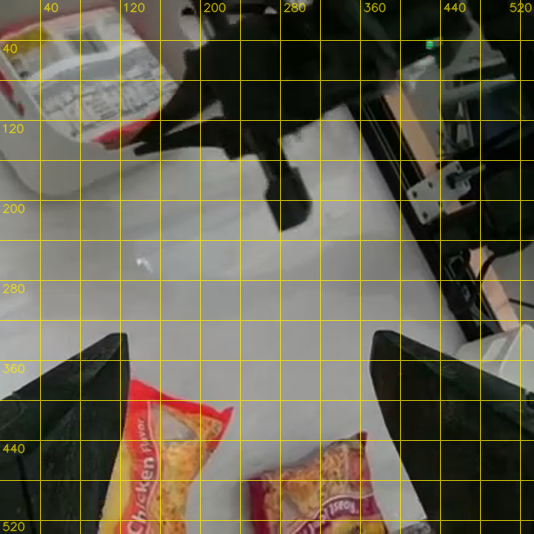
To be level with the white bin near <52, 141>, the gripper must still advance 0.20 metres.
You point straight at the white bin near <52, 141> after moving 0.11 metres to the left and 0.03 metres up.
